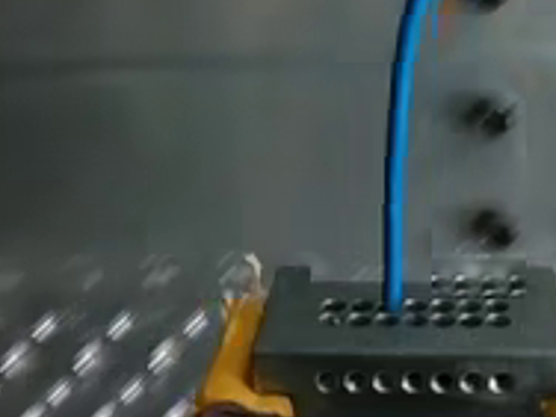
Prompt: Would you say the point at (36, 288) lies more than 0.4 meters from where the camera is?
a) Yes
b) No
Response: b

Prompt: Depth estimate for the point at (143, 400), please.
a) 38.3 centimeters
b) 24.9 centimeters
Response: b

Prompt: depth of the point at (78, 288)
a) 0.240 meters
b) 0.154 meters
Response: a

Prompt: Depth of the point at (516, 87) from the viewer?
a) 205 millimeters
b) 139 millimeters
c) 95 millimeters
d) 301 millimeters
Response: a

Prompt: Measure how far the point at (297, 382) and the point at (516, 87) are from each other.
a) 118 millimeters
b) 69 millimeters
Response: a

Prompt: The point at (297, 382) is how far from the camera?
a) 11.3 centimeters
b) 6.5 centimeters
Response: a

